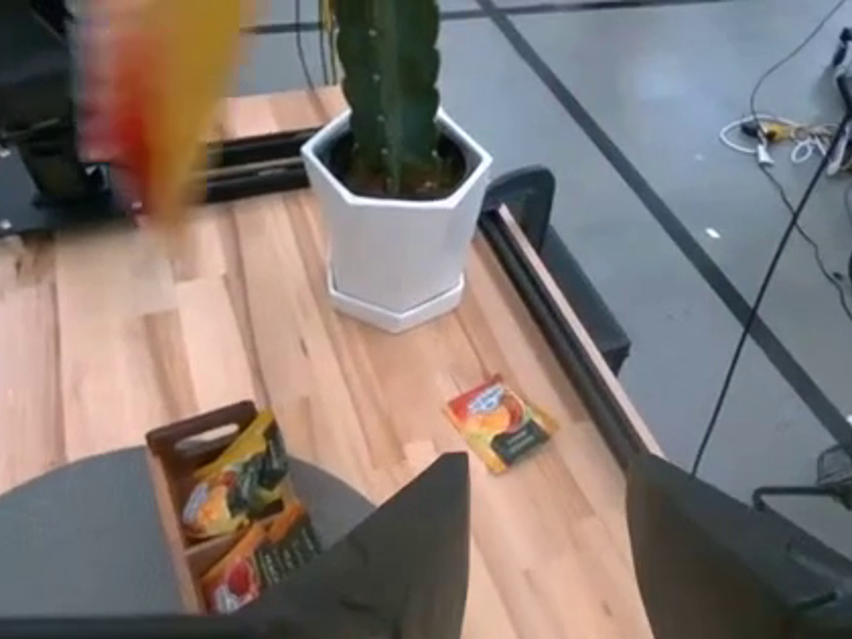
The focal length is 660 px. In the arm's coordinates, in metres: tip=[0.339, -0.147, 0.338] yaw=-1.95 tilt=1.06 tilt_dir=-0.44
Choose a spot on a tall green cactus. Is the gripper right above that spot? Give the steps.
Tall green cactus: pixel (380, 94)
Going straight down, the gripper lands: below the picture
Gap right in the picture ≈ -0.074 m
Gap up in the picture ≈ 0.369 m
Picture right, in the arm's axes = (cos(yaw), sin(yaw)) = (cos(-1.95), sin(-1.95)) = (-0.370, -0.929)
Picture up, in the arm's axes = (-sin(yaw), cos(yaw)) = (0.929, -0.370)
Move = gap right × picture right + gap up × picture up = -0.074 × (-0.370, -0.929) + 0.369 × (0.929, -0.370) = (0.370, -0.068) m
New position = tip + move = (0.339, -0.147) + (0.370, -0.068) = (0.709, -0.215) m
Length of the move = √(0.370² + (-0.068)²) = 0.376 m
Lined up (within 0.02 m)? 0.376 ≥ 0.02, so no
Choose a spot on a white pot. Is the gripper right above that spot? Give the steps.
White pot: pixel (398, 240)
Going straight down, the gripper lands: below the picture
Gap right in the picture ≈ -0.059 m
Gap up in the picture ≈ 0.336 m
Picture right, in the arm's axes = (cos(yaw), sin(yaw)) = (cos(-1.95), sin(-1.95)) = (-0.370, -0.929)
Picture up, in the arm's axes = (-sin(yaw), cos(yaw)) = (0.929, -0.370)
Move = gap right × picture right + gap up × picture up = -0.059 × (-0.370, -0.929) + 0.336 × (0.929, -0.370) = (0.334, -0.070) m
New position = tip + move = (0.339, -0.147) + (0.334, -0.070) = (0.673, -0.217) m
Length of the move = √(0.334² + (-0.070)²) = 0.341 m
Lined up (within 0.02 m)? 0.341 ≥ 0.02, so no
